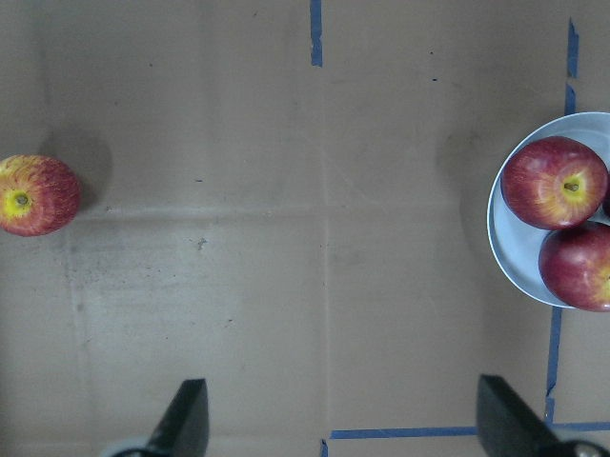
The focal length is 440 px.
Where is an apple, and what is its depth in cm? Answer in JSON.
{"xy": [39, 186], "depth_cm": 36.0}
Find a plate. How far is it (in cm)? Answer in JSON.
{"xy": [516, 242], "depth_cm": 41.9}
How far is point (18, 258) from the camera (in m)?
0.425
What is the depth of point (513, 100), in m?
0.407
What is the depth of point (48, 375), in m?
0.445
